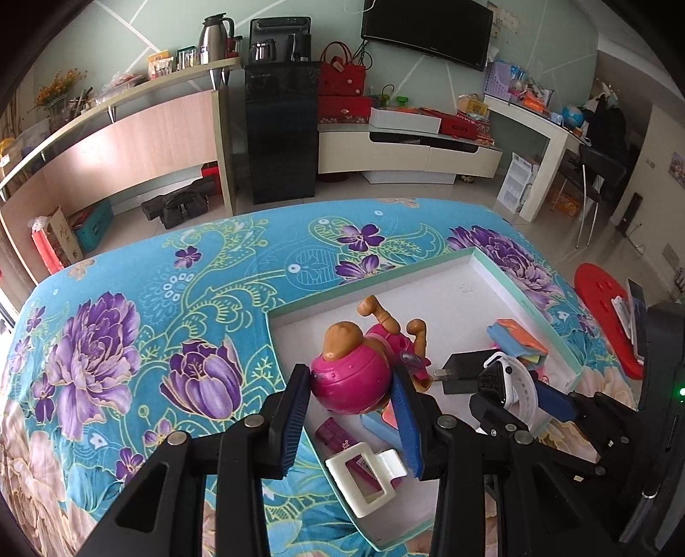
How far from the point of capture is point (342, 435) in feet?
0.629

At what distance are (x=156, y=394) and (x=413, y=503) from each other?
0.257m

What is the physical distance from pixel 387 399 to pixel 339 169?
134.7 cm

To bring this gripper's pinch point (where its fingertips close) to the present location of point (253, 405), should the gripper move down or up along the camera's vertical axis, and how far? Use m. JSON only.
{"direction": "down", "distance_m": 0.058}

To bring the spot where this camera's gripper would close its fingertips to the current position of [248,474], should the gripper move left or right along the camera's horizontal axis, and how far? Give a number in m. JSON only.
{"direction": "left", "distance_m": 0.026}

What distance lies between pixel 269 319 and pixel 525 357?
24.7cm

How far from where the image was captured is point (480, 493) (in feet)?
0.154

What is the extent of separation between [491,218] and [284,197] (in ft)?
3.452

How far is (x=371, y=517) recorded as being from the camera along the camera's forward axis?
155 mm

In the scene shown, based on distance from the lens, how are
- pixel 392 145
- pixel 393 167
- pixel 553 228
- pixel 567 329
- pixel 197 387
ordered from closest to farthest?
pixel 197 387, pixel 567 329, pixel 392 145, pixel 393 167, pixel 553 228

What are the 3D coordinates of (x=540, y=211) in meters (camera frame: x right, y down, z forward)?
(1.588, -0.750, 1.644)

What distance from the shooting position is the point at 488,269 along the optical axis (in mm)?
326

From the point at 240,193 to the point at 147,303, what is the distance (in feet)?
3.944

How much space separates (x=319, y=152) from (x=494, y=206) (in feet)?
3.899

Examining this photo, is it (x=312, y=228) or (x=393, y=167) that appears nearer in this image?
(x=312, y=228)

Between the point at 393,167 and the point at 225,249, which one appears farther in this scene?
the point at 393,167

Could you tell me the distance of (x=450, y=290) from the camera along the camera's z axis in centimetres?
31.6

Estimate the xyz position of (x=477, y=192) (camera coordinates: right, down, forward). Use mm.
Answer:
(921, -779, 1594)

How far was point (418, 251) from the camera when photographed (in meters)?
0.359

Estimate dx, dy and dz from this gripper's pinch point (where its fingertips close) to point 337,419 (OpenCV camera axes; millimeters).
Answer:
(-9, 65, 79)

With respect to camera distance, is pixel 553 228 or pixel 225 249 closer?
pixel 225 249

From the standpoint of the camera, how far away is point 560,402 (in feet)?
0.428

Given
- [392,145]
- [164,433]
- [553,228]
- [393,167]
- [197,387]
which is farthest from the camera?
[553,228]

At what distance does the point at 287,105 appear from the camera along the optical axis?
884 millimetres

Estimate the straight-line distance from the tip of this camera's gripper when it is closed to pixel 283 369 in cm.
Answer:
10.8

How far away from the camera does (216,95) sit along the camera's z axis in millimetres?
568

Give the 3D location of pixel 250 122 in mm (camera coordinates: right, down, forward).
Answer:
(-423, -778, 890)
